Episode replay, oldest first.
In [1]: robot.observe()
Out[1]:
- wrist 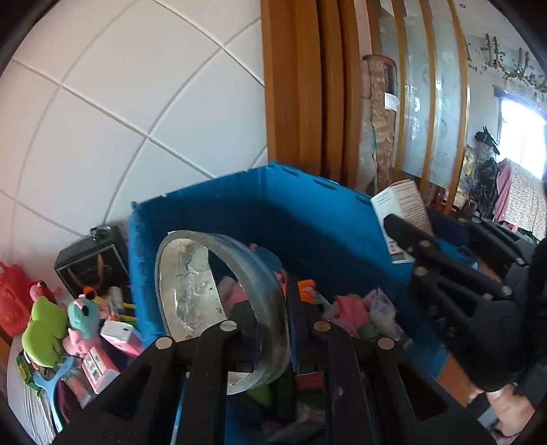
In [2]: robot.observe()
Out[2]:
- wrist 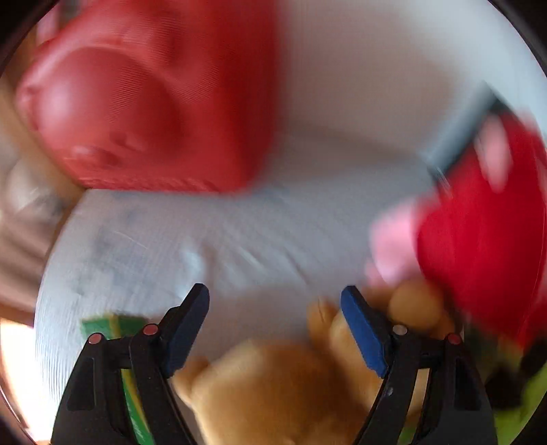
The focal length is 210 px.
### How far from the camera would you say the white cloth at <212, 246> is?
The white cloth at <212, 246> sits about 7.7 inches away.

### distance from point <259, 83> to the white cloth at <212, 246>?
Around 5.9 inches, point to point.

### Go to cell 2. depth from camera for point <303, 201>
8.4 inches or so.

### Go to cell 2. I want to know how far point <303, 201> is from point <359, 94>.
Estimated: 5.8 inches.

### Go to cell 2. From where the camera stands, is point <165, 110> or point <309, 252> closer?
Point <165, 110>.

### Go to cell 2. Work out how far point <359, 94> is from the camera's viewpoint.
Roughly 7.5 inches from the viewpoint.

